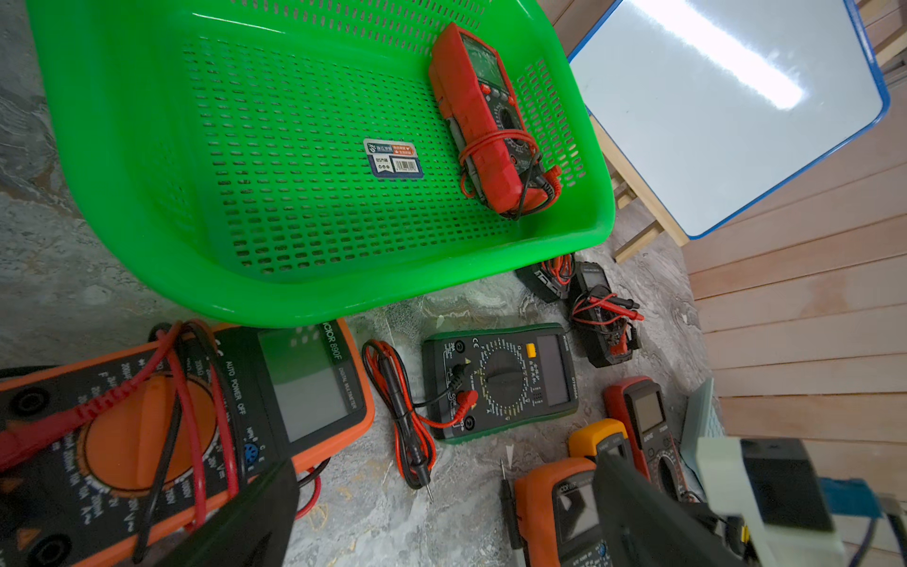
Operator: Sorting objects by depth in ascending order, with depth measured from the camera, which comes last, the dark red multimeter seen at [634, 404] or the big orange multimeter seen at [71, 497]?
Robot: the dark red multimeter
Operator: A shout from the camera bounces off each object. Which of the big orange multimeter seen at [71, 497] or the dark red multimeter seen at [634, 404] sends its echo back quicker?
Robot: the big orange multimeter
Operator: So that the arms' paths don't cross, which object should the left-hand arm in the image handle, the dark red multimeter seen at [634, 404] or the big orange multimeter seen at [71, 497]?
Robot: the big orange multimeter
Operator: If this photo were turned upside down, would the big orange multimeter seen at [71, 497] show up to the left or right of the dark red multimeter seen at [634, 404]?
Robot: right
